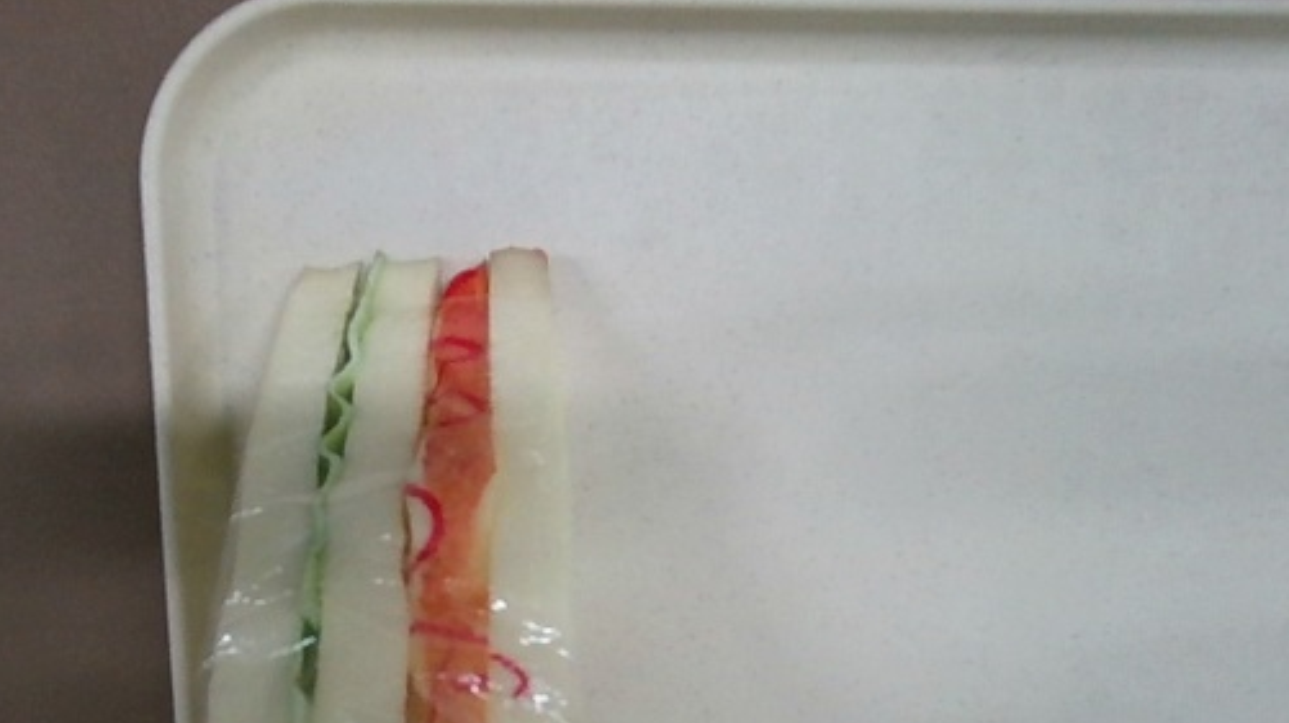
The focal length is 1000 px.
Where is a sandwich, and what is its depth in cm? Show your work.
Location: (394, 708)
Opposite edges: (207, 671), (572, 671)
Span in the image = 572 − 207 = 365 px
True span ≈ 5.3 cm
Depth = focal length × true span ÷ span in the image = 1000 × 5.3 ÷ 365 = 14.5 cm
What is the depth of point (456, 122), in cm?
19.3
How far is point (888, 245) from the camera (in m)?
0.200
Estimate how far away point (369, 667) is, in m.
0.140
